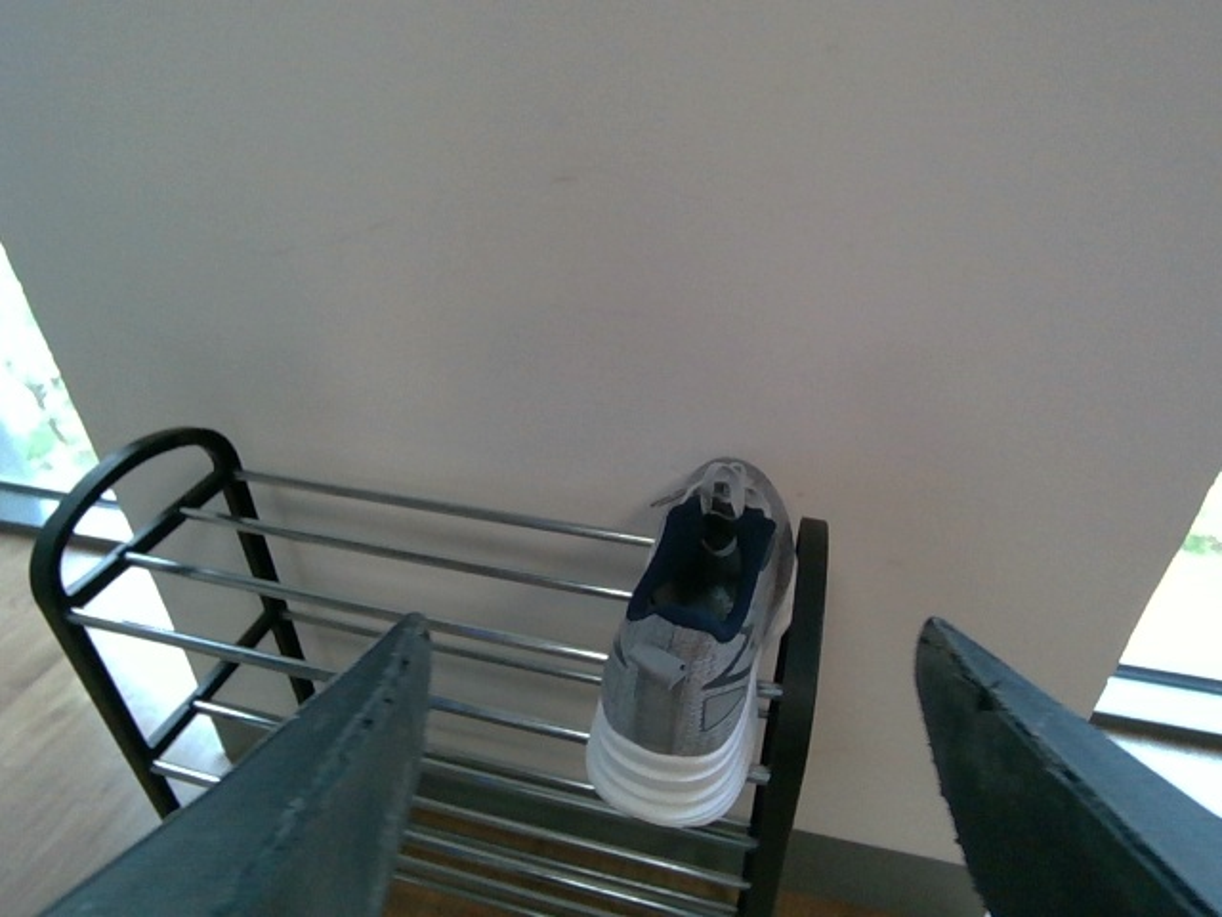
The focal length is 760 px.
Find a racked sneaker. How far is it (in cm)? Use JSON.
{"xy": [697, 652], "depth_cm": 33.7}
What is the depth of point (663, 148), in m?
0.45
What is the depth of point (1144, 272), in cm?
43.2
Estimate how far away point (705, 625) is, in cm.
34.3
